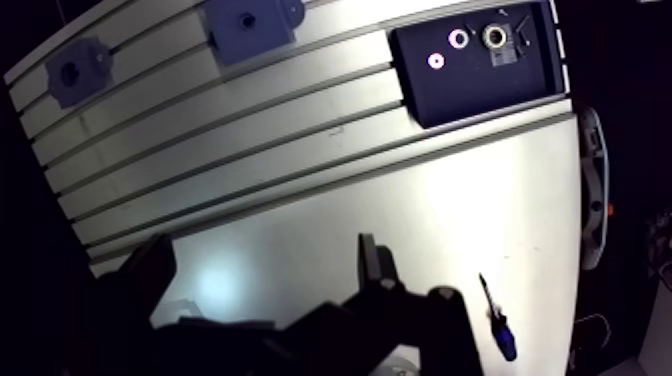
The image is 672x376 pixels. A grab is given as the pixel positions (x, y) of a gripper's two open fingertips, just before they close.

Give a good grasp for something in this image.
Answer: [[434, 134], [441, 106]]

